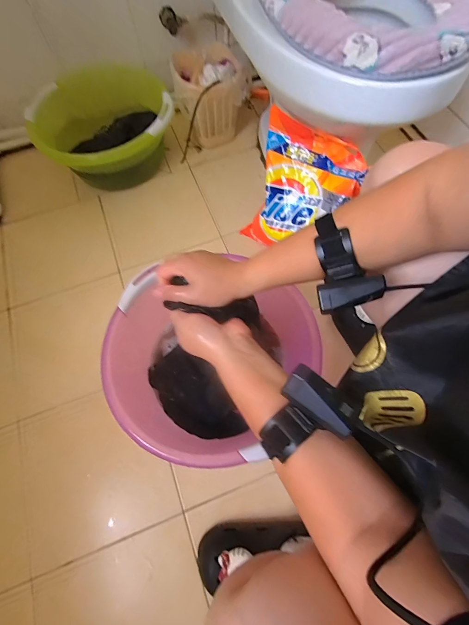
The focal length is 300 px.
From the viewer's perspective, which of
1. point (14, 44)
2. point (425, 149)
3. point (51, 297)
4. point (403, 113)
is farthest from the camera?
point (14, 44)

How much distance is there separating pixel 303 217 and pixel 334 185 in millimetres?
103

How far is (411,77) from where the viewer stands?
18.13 inches

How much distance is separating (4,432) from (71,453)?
0.163 metres

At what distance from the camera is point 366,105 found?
505 millimetres

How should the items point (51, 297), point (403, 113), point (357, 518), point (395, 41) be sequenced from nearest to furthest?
1. point (357, 518)
2. point (395, 41)
3. point (403, 113)
4. point (51, 297)

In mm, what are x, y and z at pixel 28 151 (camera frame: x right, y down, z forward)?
(-714, -557, 1039)

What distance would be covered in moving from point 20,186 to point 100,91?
0.406 meters

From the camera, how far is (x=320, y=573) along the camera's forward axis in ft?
0.789

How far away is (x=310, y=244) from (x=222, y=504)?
0.554 metres

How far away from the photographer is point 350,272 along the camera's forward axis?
1.048 ft

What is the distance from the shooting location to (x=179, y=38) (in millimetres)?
973

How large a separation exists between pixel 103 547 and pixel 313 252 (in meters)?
0.657

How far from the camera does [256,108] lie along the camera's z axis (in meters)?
1.152

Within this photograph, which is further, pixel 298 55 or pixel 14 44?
pixel 14 44

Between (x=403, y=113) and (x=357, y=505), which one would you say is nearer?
(x=357, y=505)

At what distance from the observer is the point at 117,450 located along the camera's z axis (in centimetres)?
63.8

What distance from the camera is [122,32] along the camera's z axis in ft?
3.072

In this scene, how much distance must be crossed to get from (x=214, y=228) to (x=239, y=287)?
0.595 meters

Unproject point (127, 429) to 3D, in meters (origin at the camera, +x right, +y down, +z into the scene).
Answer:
(-0.176, 0.193, 0.494)

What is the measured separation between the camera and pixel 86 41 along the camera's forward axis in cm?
93.5

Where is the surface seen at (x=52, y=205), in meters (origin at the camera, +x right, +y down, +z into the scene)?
(-0.584, -0.345, 0.962)

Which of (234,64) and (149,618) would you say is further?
(234,64)
